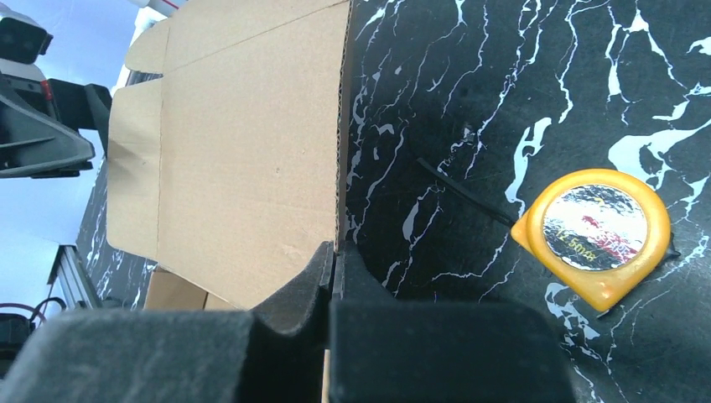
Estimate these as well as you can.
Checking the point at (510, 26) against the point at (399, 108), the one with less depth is the point at (510, 26).
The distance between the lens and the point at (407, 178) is 26 cm.
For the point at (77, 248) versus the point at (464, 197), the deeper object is the point at (77, 248).
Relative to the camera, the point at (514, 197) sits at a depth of 21 cm.
